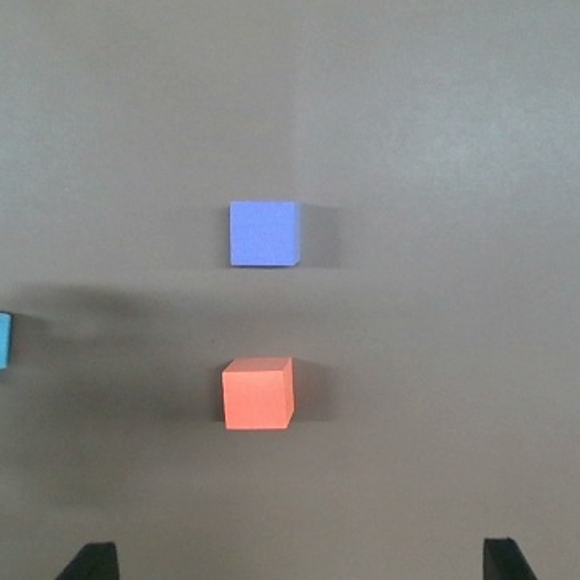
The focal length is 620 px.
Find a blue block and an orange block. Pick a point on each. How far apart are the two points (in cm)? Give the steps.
Blue block: pixel (262, 226), depth: about 58.3 cm
Orange block: pixel (254, 382), depth: about 61.6 cm
Offset in the image plane: about 15.1 cm
Depth offset = 61.6 - 58.3 = 3.3 cm
Total distance = sqrt(offset in the image plane^2 + depth offset^2) = sqrt(15.1^2 + 3.3^2) = 15.5 cm
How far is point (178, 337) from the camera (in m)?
0.674
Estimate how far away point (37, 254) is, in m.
0.667
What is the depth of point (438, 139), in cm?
61.7
